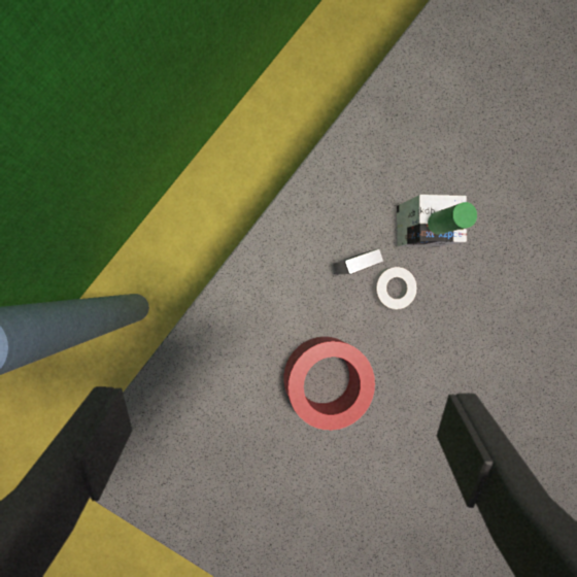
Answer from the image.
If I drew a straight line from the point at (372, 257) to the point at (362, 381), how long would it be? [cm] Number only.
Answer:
16.2
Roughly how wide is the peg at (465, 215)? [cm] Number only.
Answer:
3.0
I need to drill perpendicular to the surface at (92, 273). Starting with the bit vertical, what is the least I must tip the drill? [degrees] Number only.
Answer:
90
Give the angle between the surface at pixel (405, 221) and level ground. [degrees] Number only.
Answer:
90
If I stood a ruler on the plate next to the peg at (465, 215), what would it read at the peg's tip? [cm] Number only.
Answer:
5.5
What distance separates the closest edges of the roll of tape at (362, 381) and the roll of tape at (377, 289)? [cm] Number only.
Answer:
7.5
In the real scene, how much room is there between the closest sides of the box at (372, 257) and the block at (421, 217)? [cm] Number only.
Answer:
5.1
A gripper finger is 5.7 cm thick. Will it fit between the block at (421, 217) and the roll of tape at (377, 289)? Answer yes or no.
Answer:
No.
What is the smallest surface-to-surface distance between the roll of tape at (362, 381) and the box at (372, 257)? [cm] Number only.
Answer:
8.8
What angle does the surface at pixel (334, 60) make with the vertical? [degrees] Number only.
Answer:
90
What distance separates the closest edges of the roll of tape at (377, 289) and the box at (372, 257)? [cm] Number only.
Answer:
2.1
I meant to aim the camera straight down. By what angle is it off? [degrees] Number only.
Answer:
8
